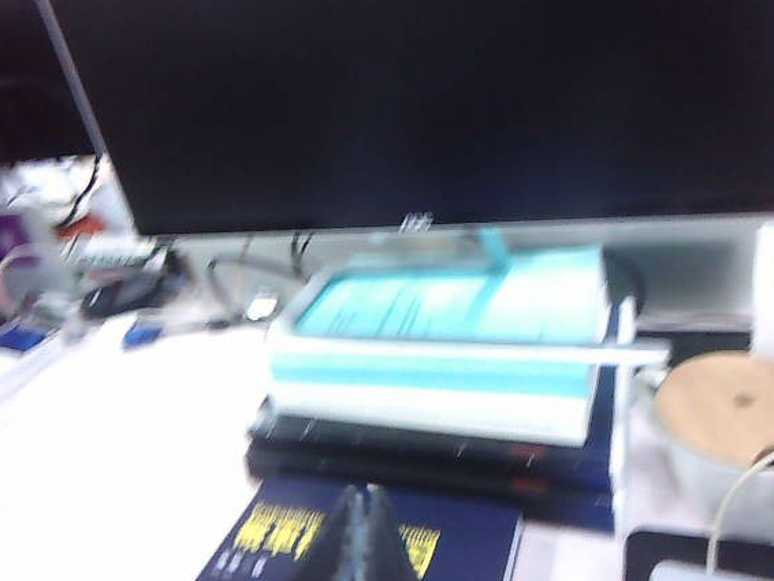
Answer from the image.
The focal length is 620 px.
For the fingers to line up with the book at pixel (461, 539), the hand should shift 2.7 cm right.
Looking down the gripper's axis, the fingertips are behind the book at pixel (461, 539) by 19.0 cm.
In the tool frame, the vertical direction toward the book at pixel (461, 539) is down.
